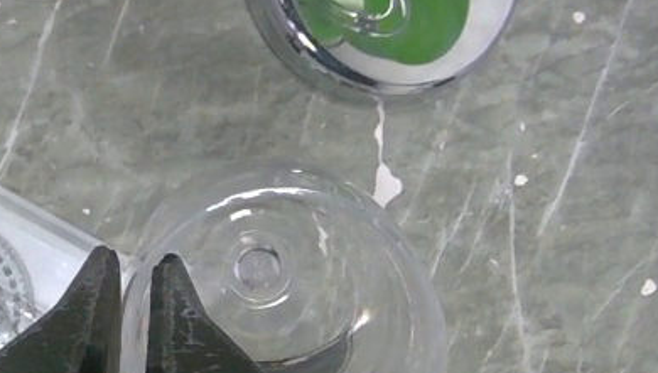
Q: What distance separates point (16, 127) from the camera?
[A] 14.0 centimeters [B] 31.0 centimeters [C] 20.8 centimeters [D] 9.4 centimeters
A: [B] 31.0 centimeters
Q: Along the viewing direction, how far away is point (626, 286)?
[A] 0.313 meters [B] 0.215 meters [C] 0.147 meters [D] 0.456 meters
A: [D] 0.456 meters
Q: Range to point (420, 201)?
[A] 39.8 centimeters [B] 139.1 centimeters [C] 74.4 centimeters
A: [A] 39.8 centimeters
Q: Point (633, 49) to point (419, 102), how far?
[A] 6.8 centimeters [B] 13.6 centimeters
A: [B] 13.6 centimeters
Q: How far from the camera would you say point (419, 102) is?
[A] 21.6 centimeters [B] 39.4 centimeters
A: [B] 39.4 centimeters
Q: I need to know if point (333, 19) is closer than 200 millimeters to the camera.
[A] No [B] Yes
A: [A] No
